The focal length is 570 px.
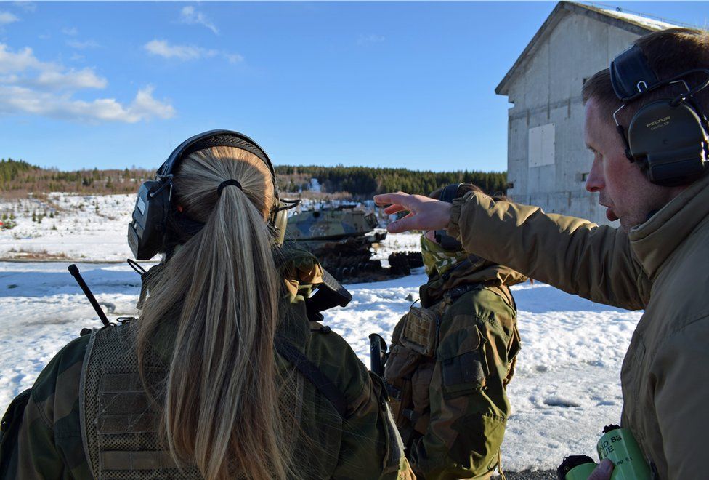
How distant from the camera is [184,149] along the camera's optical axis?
171 centimetres

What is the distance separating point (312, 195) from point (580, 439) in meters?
58.9

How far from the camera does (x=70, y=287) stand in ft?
44.8

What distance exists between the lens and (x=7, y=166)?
2126 inches

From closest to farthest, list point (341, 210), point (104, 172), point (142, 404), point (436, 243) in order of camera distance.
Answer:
point (142, 404) < point (436, 243) < point (341, 210) < point (104, 172)

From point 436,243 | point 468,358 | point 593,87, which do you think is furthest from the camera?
point 436,243

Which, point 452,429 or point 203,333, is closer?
point 203,333

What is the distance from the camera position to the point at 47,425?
1.38m

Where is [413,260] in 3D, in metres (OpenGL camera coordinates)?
(2.10, -0.71, -20.16)

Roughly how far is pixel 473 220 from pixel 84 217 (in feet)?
141

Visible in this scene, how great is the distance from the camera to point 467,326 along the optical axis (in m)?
2.84

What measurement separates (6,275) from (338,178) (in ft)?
183

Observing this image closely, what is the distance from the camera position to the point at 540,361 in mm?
7211

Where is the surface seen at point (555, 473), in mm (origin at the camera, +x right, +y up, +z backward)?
(1506, -1751, -4254)

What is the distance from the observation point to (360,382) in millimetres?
1559

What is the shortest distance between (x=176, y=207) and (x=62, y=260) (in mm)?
23037

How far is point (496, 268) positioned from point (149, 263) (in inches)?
821

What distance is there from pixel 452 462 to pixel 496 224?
3.79 ft

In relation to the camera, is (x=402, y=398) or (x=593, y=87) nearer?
(x=593, y=87)

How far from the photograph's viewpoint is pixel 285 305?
1.59 meters

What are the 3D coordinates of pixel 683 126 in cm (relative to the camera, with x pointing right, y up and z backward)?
(79, 27, -136)

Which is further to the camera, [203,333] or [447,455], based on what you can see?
[447,455]

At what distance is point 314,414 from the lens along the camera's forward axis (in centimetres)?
149
